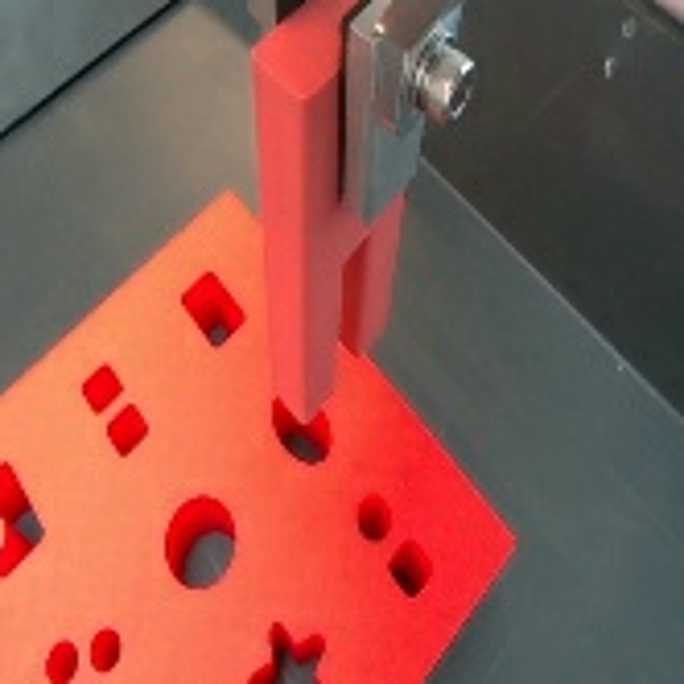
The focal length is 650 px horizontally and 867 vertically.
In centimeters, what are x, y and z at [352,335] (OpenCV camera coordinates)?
(0.3, -0.2, 20.1)

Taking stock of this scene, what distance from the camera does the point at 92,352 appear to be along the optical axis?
35.6 cm

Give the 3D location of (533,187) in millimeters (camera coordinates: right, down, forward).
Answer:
(122, -74, 411)

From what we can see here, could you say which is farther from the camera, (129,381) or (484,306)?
(484,306)

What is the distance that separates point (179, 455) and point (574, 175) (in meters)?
0.256

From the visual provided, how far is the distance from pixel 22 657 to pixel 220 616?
0.093 m

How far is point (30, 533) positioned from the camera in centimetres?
36.0

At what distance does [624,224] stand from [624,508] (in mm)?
126

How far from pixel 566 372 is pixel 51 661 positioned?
0.321 metres

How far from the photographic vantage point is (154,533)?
0.323 m

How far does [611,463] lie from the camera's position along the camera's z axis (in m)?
0.403

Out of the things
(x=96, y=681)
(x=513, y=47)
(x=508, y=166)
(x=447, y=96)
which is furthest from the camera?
(x=508, y=166)

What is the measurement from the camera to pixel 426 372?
418 millimetres

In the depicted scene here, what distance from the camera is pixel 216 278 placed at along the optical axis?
1.243 feet

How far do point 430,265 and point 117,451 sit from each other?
0.225 m

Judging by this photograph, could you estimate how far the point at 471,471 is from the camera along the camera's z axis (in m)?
0.397

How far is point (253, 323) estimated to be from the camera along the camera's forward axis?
0.367 m

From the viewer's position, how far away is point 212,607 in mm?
312

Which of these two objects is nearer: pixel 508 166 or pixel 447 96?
pixel 447 96

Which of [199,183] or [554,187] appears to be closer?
[554,187]

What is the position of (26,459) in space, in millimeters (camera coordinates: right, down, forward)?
(-166, 46, 332)

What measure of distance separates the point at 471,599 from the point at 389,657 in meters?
0.045

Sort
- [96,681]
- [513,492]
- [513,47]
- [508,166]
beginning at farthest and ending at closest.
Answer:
[508,166], [513,492], [513,47], [96,681]
